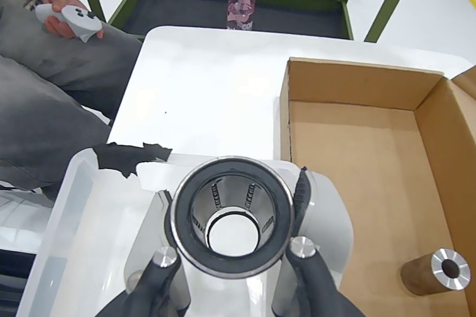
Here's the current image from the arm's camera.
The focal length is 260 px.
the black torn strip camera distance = 21.5 cm
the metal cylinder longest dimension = 6.1 cm
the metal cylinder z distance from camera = 22.1 cm
